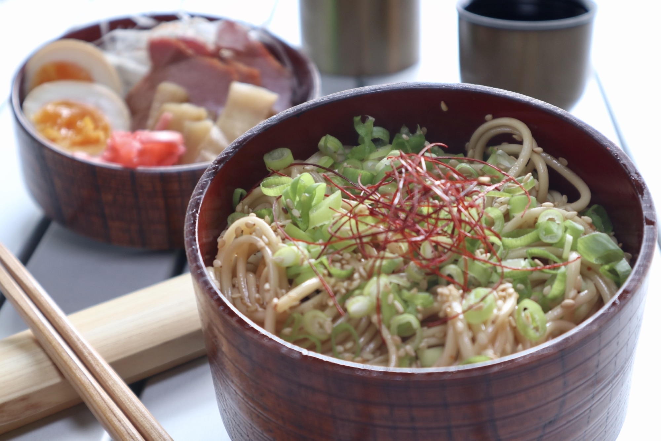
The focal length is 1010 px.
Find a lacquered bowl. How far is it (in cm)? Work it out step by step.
Position in the image: (121, 187)
Edge pixels: (42, 205), (317, 81)
Span in pixels = sqrt((317 - 42)^2 + (205 - 81)^2) = 302 px
Real span ≈ 11.2 cm
Depth = focal length * real span / span in pixels = 1010 * 11.2 / 302 = 37.5 cm
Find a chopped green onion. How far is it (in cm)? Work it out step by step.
Position in the image: (530, 320)
Edge pixels: (524, 298), (536, 340)
Span in pixels = sqrt((536 - 524)^2 + (340 - 298)^2) = 44 px
Real span ≈ 1.1 cm
Depth = focal length * real span / span in pixels = 1010 * 1.1 / 44 = 25.2 cm
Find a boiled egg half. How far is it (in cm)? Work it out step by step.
Position in the image: (76, 114)
Edge pixels: (23, 105), (130, 122)
Span in pixels = sqrt((130 - 23)^2 + (122 - 105)^2) = 108 px
Real span ≈ 4.5 cm
Depth = focal length * real span / span in pixels = 1010 * 4.5 / 108 = 42.1 cm
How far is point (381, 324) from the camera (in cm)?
26.8
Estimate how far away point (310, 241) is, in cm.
29.0
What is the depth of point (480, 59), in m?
0.410
